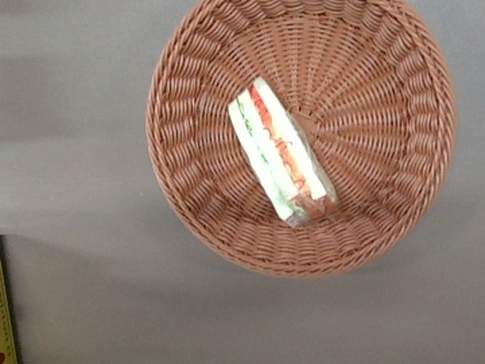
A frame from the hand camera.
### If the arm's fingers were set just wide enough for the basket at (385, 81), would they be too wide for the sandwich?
yes

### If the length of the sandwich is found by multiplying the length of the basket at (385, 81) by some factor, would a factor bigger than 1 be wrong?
yes

